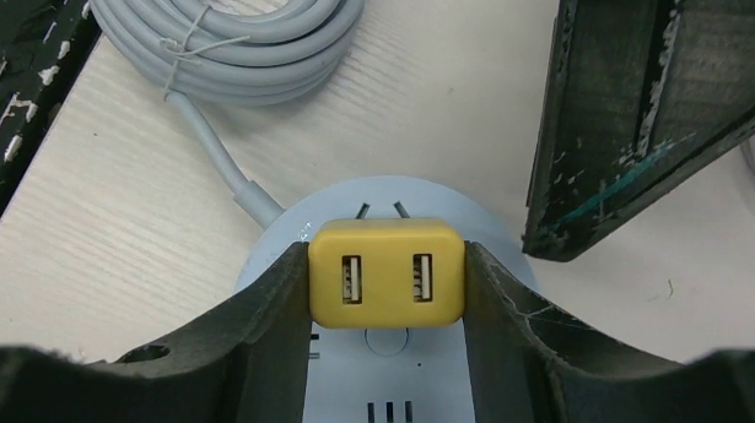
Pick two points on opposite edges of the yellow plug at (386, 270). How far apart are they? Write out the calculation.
Physical size ≈ 2.7 cm
Edge pixels: (385, 220), (388, 326)
Size in the image = √((388 - 385)² + (326 - 220)²) = 106 px
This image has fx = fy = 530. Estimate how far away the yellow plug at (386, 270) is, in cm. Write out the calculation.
Depth = focal length · physical size / size in the image = 530 · 2.7 / 106 = 13.5 cm
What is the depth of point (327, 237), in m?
0.13
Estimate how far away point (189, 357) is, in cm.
7.1
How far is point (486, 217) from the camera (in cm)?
18.5
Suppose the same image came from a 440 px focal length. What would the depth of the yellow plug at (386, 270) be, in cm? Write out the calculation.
Depth = focal length · physical size / size in the image = 440 · 2.7 / 106 = 11.2 cm
